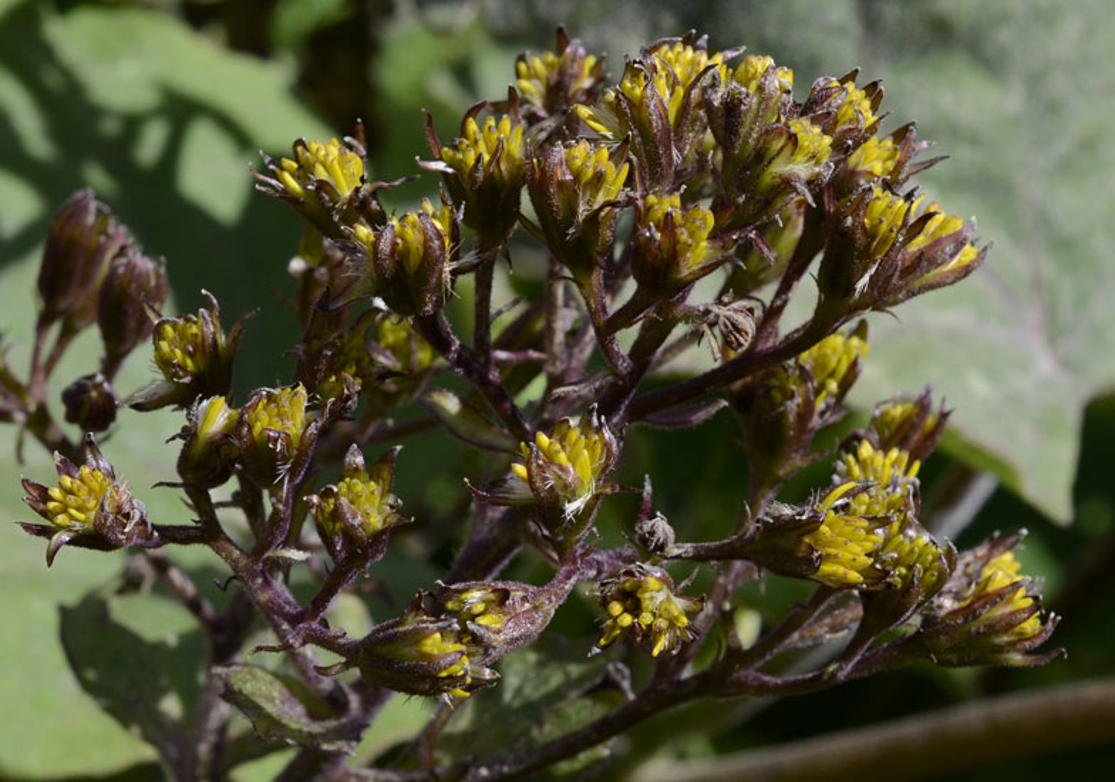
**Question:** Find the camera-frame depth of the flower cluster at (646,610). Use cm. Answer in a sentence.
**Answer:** Relative to the camera, the flower cluster at (646,610) sits at a depth of 14.4 centimetres.

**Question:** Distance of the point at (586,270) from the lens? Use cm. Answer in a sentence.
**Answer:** Seen from the camera, the point at (586,270) lies at a depth of 15.1 centimetres.

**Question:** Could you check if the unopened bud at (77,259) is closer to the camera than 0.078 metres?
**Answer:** No

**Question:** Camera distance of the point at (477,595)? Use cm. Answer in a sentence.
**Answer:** The z-distance from the camera to the point at (477,595) is 14.5 centimetres.

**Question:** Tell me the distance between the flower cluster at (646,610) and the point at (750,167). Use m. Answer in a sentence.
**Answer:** The vector from the flower cluster at (646,610) to the point at (750,167) has a length of 0.033 metres.

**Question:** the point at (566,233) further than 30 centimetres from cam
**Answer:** No

